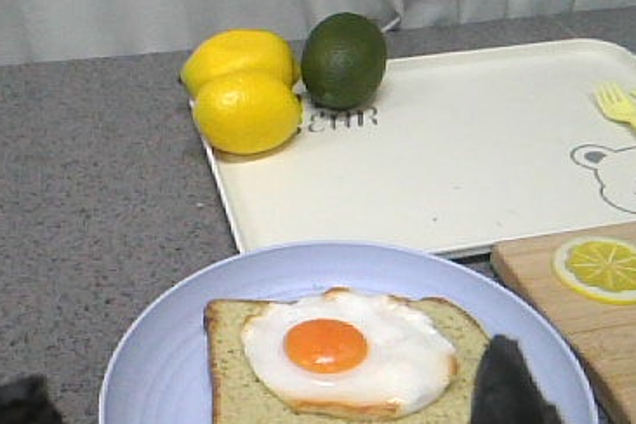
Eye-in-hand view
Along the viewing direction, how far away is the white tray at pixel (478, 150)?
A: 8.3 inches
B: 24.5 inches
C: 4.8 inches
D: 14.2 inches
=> B
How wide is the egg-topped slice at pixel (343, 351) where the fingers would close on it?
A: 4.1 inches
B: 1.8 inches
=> A
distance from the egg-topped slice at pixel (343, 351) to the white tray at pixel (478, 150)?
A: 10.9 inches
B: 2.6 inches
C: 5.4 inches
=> A
